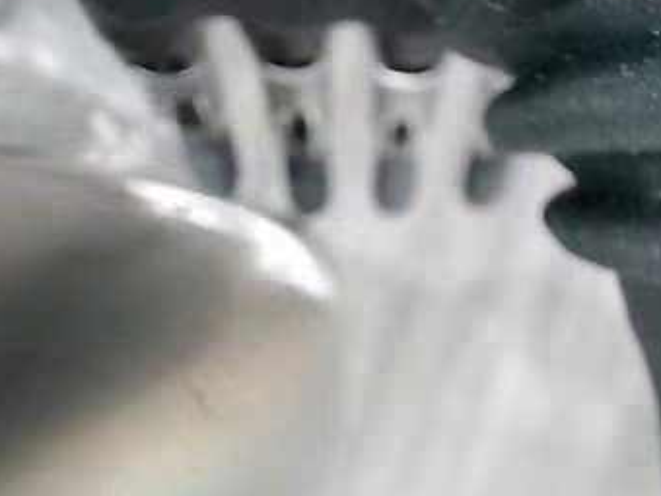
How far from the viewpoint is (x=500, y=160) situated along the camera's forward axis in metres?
0.13

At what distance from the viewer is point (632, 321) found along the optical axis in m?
0.07

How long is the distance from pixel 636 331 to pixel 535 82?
31mm

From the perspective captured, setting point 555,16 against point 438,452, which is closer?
point 555,16

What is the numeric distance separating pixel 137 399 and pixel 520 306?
0.53 meters

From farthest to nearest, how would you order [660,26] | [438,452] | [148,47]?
[438,452] > [148,47] > [660,26]

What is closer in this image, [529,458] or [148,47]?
[148,47]

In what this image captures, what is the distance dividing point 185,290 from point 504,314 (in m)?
0.50

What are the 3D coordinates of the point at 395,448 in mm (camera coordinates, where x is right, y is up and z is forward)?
(64, -196, 554)

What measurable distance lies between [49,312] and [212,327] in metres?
0.04

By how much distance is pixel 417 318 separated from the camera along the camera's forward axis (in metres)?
0.57

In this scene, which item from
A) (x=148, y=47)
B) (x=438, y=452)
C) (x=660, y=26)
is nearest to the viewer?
(x=660, y=26)

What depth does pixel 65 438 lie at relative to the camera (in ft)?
0.28

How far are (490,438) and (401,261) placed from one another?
0.20 m

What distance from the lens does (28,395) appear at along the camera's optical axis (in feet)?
0.29

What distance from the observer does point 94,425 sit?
0.09 meters

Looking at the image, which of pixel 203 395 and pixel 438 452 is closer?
pixel 203 395

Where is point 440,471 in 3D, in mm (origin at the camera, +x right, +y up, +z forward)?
(110, -222, 561)

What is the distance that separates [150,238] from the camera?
138 mm

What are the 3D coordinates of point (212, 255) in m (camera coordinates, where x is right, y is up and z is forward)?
(-0.032, -0.002, 0.158)

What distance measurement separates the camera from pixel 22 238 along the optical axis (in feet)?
0.37

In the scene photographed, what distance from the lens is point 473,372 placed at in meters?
0.57

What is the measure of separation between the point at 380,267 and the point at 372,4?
0.48 meters
